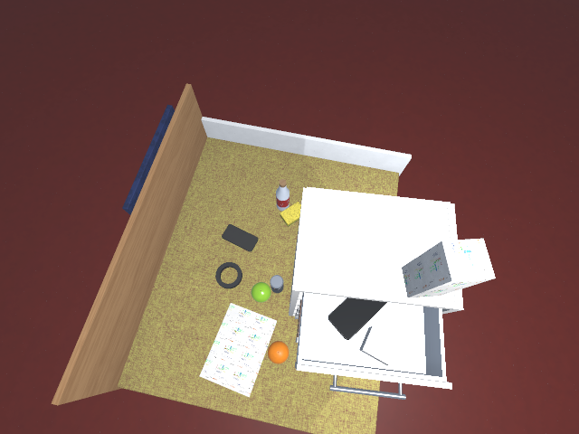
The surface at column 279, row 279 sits 1.26 metres from the camera.
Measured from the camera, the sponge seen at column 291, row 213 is 1.48 metres away.
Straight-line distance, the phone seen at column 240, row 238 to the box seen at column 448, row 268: 1.04 metres.
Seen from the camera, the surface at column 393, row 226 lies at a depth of 0.78 metres.
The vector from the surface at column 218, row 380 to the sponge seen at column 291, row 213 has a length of 0.74 metres.
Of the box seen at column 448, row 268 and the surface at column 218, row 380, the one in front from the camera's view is the box seen at column 448, row 268.
